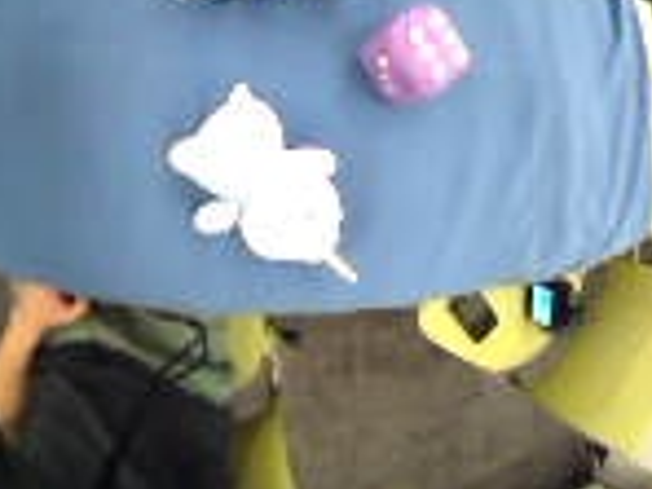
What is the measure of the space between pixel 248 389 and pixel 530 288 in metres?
1.13

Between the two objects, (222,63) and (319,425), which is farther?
(319,425)

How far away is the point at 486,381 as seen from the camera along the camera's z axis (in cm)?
152.6

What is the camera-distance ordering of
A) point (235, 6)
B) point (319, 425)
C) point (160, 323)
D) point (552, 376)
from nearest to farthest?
point (235, 6), point (160, 323), point (552, 376), point (319, 425)

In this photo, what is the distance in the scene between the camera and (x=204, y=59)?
263 mm

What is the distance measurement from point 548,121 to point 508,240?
6.43 inches

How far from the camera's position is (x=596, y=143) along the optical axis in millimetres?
360

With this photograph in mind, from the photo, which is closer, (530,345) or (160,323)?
(160,323)

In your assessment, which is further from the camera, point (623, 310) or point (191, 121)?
point (623, 310)

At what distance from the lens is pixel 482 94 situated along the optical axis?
0.32 m

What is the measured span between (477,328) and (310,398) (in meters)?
0.89

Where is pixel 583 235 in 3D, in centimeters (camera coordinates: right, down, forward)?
(36.0, 1.2, 39.3)

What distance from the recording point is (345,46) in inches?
11.00

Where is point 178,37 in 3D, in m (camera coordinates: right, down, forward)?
(-0.143, -0.171, 0.253)

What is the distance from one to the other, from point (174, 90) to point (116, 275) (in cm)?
18.2

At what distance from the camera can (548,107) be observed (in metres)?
0.33

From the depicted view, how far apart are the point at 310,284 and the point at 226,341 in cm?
28.9

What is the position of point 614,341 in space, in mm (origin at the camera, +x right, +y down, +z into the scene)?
(726, 328, 697)

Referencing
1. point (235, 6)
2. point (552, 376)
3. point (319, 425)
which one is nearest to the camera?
point (235, 6)

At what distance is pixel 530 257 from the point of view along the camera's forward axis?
38.5 centimetres

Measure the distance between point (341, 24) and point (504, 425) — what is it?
2.05 m

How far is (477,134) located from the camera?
0.33 m

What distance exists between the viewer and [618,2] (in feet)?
1.00
